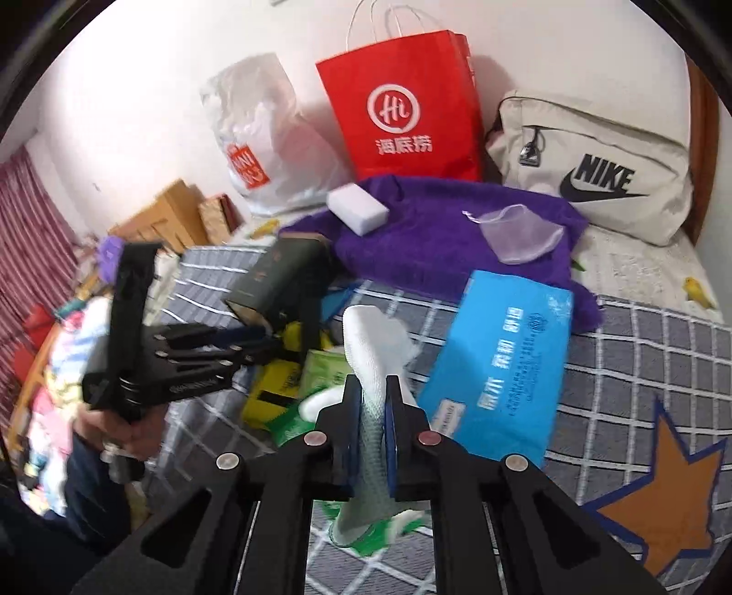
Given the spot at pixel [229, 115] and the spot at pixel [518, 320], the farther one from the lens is the spot at pixel [229, 115].
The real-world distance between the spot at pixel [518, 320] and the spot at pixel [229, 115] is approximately 528 mm.
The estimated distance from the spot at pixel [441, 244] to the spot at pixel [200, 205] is 923 mm.
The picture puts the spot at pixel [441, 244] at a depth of 339 mm.
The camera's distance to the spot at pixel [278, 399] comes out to 230 mm.
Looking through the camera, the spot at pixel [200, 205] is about 838 mm away.
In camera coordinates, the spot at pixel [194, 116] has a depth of 574 mm.
